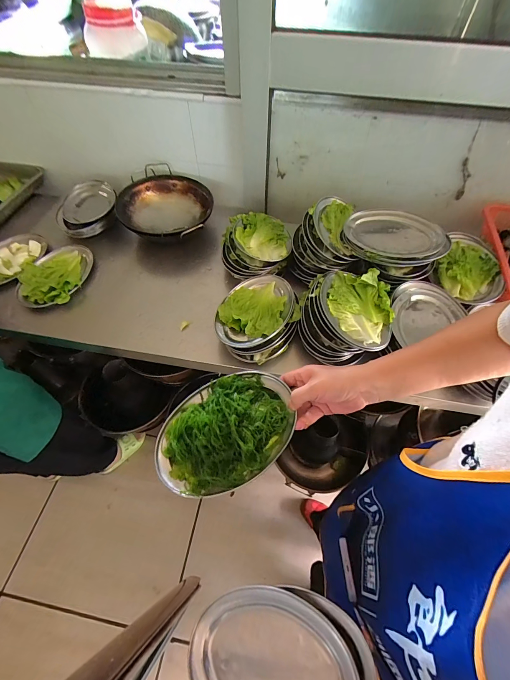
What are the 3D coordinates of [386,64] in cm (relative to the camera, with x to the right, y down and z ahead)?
(27.0, -56.8, 59.6)

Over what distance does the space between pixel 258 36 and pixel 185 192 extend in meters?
0.413

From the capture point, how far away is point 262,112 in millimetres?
643

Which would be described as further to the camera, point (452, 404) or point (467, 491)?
point (452, 404)

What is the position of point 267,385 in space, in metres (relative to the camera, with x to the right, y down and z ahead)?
(0.019, 0.071, 0.458)

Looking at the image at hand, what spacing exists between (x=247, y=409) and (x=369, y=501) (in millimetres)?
213

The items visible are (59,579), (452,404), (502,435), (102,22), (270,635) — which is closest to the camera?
(502,435)

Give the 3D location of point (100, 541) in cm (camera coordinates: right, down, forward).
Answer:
(-59.0, 76.5, 112.2)

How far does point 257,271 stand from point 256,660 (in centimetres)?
65.5

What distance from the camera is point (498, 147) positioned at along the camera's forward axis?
26.80 inches

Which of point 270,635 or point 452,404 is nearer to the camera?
point 270,635

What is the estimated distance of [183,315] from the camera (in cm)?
70.5

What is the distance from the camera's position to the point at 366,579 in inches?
15.20

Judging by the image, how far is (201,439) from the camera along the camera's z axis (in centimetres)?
40.3

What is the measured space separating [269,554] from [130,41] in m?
1.683

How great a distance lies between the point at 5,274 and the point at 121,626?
115.9cm

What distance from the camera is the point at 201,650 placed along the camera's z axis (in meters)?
0.383

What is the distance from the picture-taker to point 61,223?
76.6 centimetres

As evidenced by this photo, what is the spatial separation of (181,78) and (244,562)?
4.885ft

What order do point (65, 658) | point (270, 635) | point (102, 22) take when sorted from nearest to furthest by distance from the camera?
1. point (270, 635)
2. point (102, 22)
3. point (65, 658)

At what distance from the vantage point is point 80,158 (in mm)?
870

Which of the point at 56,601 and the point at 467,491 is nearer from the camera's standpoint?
the point at 467,491

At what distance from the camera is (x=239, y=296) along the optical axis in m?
0.666
